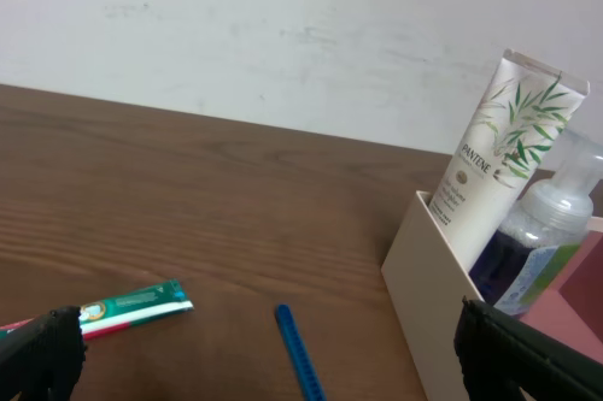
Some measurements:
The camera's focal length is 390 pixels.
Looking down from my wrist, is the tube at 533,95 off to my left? no
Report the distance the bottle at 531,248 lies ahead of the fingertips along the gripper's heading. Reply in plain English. The approach depth from the fingertips to the bottle at 531,248 is about 16.1 centimeters.
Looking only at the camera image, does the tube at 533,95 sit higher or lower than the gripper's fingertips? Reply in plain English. The tube at 533,95 is higher in the camera image.
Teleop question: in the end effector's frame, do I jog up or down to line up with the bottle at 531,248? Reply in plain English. To aim directly at the bottle at 531,248, the end effector must shift, in its own frame, down.
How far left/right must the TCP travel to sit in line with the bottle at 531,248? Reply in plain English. The side offset from the fingertips to the bottle at 531,248 works out to 19.4 centimeters to the right.
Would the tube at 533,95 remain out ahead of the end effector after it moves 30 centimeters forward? no
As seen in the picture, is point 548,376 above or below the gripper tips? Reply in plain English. In the picture, point 548,376 is below the gripper tips.
